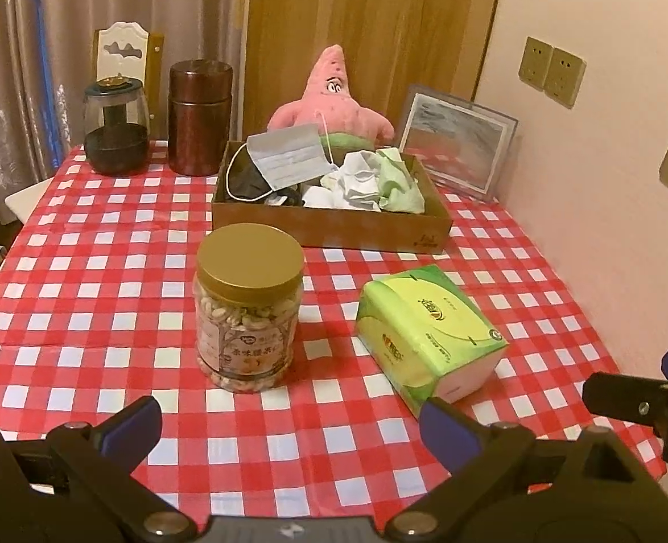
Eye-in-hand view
Question: Say which is nearer to the lens: the point at column 313, row 11 or the point at column 243, row 498.
Answer: the point at column 243, row 498

Question: Let me know the depth of the point at column 260, row 124.
Answer: 83.0 cm

Question: the depth at the point at column 235, row 307?
Answer: 33.7 cm

Question: Of the point at column 633, row 361 and the point at column 93, row 9, which one is farther from the camera?
Answer: the point at column 93, row 9

Question: How far away does the point at column 254, row 159 sit from the point where this was shot?
Answer: 57.9 cm

